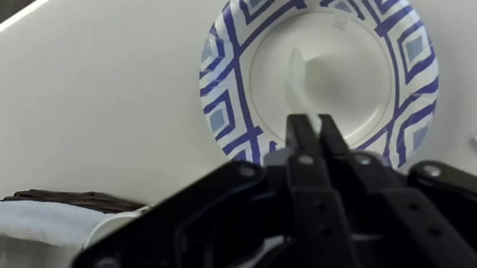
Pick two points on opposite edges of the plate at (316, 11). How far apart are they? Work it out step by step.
Physical size ≈ 14.6 cm
Edge pixels: (200, 60), (437, 66)
Apparent size = sqrt((437 - 200)^2 + (66 - 60)^2) = 237 px
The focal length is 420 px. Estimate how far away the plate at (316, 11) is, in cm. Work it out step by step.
Depth = focal length * physical size / apparent size = 420 * 14.6 / 237 = 25.9 cm
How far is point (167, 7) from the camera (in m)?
0.33
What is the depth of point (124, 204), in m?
0.36
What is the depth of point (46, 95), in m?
0.40
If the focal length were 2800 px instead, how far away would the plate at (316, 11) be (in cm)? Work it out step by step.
Depth = focal length * physical size / apparent size = 2800 * 14.6 / 237 = 172.5 cm
